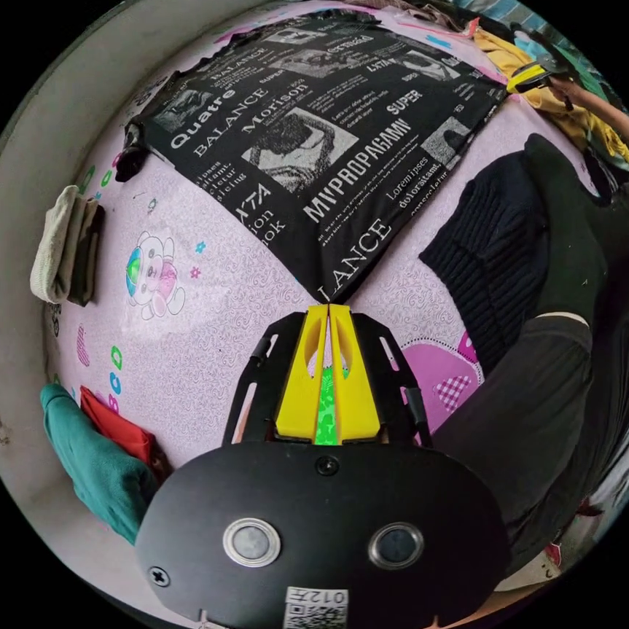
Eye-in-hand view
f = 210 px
Question: what depth is point (463, 305) at
(Unit: centimetres) Leave out the unit.
Answer: 18.0

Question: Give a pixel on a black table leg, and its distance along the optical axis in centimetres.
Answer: Can't see any black table leg

